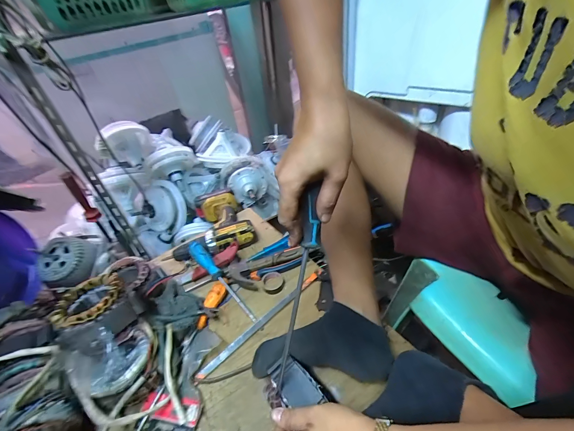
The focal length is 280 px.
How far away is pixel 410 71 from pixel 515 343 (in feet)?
2.358

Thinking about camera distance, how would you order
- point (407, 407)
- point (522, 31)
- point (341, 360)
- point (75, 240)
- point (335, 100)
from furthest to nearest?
1. point (75, 240)
2. point (341, 360)
3. point (407, 407)
4. point (335, 100)
5. point (522, 31)

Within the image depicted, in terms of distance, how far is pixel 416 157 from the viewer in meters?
0.445

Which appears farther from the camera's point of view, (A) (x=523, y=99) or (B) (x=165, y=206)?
(B) (x=165, y=206)

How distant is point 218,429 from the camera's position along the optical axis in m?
0.411

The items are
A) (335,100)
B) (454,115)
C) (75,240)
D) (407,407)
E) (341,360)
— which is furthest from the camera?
(454,115)

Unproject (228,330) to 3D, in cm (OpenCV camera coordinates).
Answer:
(-11.0, 21.6, 53.1)

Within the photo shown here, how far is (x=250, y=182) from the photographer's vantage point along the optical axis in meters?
0.863

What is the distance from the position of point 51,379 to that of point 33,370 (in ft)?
0.150

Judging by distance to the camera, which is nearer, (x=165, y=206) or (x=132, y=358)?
(x=132, y=358)

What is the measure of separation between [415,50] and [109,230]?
892mm

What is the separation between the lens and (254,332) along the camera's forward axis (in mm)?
509

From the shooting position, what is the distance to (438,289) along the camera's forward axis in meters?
0.454

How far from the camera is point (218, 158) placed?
2.838 feet

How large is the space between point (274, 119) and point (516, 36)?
1310 mm

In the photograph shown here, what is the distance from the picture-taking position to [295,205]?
0.915 ft

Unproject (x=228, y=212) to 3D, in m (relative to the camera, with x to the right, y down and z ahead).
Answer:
(-0.156, -0.009, 0.755)

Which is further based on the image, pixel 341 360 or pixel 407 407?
pixel 341 360

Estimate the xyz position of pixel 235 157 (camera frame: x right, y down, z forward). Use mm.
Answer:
(-161, -180, 883)

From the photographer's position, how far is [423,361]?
0.397 metres

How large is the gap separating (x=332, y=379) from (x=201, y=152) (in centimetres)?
80.0

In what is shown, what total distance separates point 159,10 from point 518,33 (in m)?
0.738

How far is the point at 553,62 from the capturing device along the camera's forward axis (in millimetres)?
142
